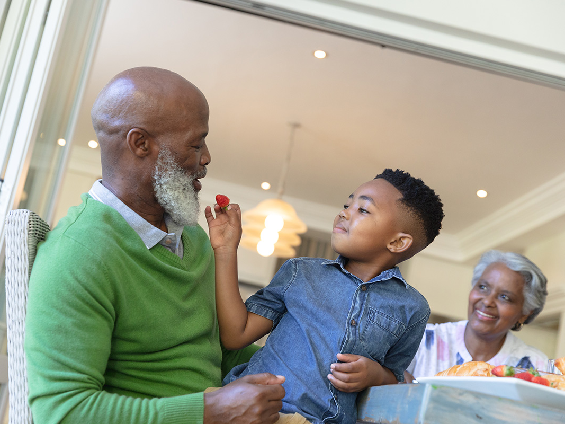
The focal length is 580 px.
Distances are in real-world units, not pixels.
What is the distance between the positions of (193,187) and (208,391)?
43 cm

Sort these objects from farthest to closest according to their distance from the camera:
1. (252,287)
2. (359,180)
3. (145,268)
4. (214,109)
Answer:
(252,287)
(359,180)
(214,109)
(145,268)

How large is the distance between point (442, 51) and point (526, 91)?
5.78 ft

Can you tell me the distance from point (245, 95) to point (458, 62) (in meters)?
2.33

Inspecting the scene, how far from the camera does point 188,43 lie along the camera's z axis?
12.2 feet

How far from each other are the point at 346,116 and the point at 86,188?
130 inches

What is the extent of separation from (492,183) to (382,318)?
4159mm

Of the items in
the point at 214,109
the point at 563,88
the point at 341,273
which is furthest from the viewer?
the point at 214,109

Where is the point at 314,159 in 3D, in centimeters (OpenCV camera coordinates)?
(29, -47, 531)

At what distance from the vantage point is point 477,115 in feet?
13.2

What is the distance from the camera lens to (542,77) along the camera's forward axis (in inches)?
87.2

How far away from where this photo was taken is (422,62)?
3.50m

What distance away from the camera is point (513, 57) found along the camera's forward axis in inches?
85.6

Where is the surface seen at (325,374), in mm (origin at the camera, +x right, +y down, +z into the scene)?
(89, 338, 1213)

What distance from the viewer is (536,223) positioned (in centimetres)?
520

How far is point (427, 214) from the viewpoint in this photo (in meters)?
1.43

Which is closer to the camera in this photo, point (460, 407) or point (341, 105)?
point (460, 407)

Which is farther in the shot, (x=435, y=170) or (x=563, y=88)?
(x=435, y=170)

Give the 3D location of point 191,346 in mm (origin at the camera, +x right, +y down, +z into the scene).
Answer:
(-181, 266, 1155)

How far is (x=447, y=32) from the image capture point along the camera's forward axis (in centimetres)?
214

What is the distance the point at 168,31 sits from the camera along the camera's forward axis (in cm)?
361

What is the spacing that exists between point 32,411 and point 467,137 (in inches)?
156

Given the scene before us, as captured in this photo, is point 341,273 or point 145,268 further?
point 341,273
